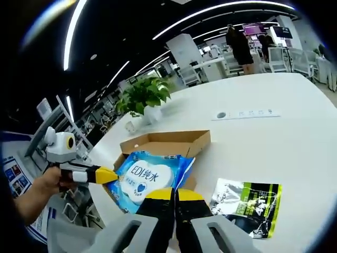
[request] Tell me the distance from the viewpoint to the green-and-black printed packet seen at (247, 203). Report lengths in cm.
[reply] In this image, the depth of the green-and-black printed packet seen at (247, 203) is roughly 16.0 centimeters.
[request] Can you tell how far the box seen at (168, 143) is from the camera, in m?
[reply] Along the camera's viewing axis, the box seen at (168, 143) is 0.432 meters out.
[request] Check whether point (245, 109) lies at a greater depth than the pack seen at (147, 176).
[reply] Yep.
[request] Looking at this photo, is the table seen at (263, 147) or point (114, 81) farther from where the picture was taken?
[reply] Comparing the table seen at (263, 147) with point (114, 81), the object at greater depth is point (114, 81).
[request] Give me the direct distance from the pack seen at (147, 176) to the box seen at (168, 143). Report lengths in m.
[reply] The actual distance between the pack seen at (147, 176) and the box seen at (168, 143) is close to 0.276 meters.
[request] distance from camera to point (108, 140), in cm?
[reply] Relative to the camera, point (108, 140) sits at a depth of 108.8 centimeters.
